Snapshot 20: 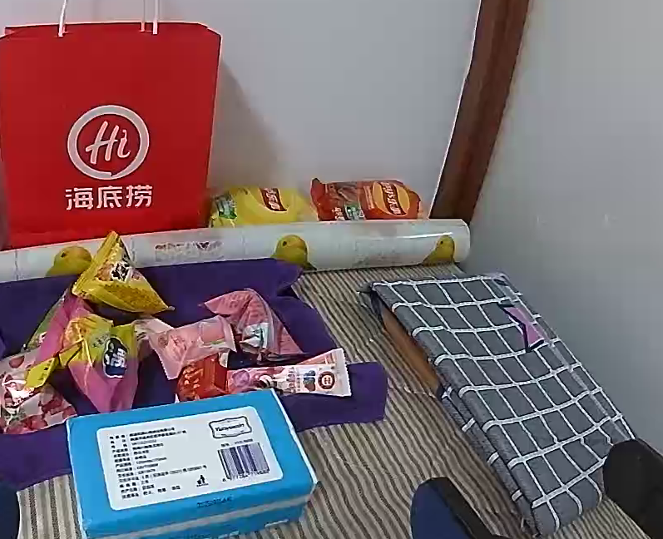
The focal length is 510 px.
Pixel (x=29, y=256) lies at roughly 45cm from the camera.
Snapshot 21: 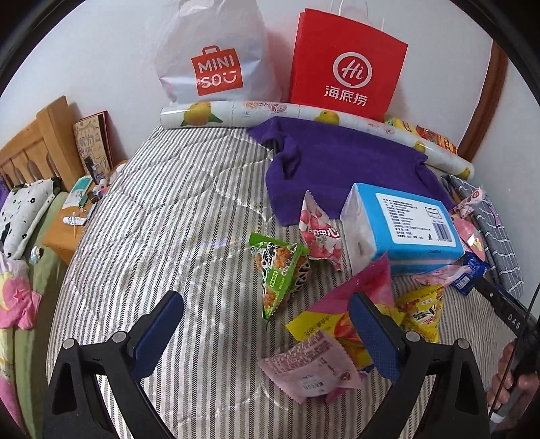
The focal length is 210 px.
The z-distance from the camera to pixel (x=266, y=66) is 30cm.
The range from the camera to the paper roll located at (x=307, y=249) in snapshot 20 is 61cm.
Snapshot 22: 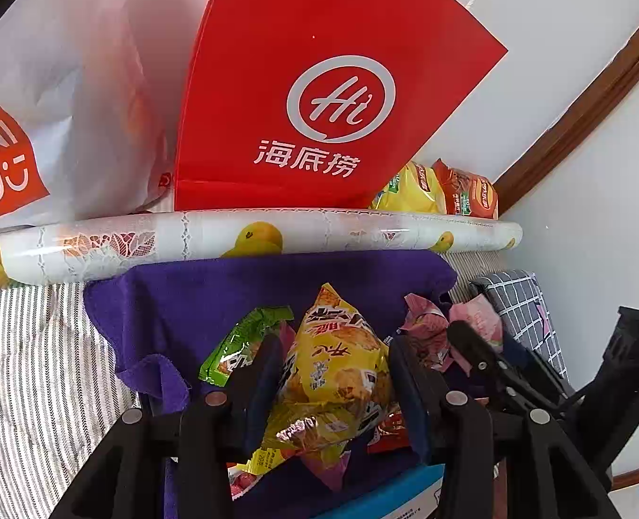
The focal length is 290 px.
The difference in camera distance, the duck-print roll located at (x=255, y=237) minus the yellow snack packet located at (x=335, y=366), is 13cm.
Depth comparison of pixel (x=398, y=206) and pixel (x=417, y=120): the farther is pixel (x=398, y=206).
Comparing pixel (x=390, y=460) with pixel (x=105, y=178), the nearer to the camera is pixel (x=105, y=178).
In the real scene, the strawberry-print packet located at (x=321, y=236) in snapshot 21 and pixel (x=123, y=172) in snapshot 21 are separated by 33cm, point to point.
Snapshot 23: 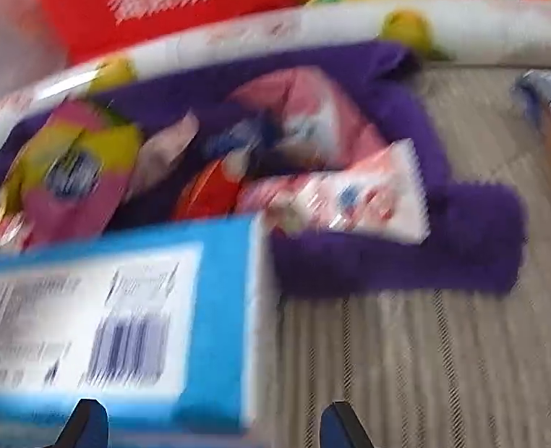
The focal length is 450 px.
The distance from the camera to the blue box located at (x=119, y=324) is 15cm.
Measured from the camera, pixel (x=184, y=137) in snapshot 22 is 19cm away.
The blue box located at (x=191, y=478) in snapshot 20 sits 29cm from the camera.
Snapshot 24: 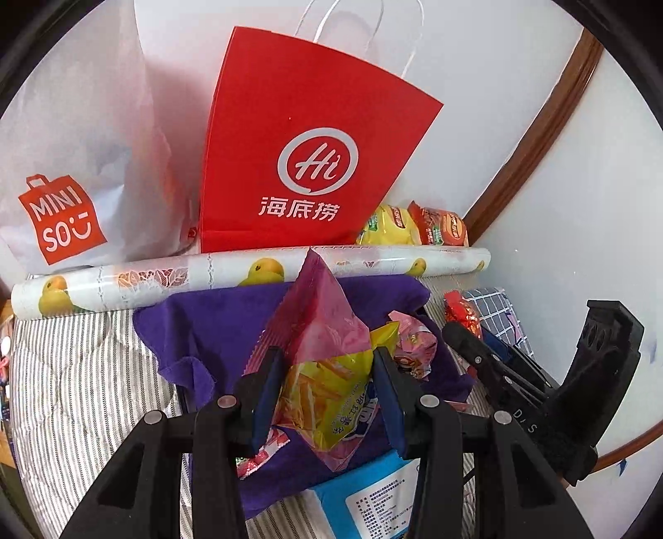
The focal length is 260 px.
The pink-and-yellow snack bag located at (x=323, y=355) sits 10cm from the camera.
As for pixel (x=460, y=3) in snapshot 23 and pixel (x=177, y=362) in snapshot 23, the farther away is pixel (x=460, y=3) in snapshot 23.
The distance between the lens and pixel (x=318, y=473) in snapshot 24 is 18cm.
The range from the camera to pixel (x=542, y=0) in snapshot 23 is 32cm.
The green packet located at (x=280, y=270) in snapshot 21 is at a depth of 15cm.
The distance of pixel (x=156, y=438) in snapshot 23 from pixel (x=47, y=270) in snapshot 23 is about 9cm.
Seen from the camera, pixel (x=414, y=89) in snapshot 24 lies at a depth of 19cm.
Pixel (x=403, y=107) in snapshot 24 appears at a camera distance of 20cm.
